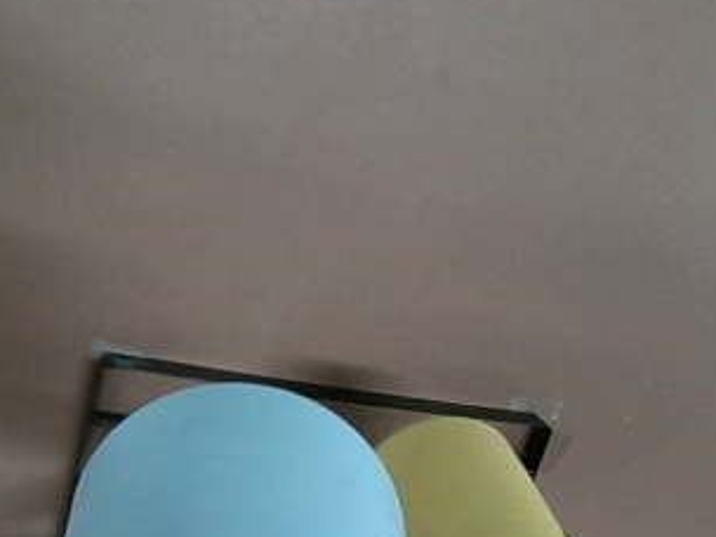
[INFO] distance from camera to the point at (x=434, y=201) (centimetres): 42.0
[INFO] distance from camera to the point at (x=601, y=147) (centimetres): 44.5
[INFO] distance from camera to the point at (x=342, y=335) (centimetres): 42.4
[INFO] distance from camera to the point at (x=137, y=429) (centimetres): 16.6
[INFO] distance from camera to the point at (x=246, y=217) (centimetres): 38.9
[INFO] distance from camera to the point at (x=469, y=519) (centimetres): 31.5
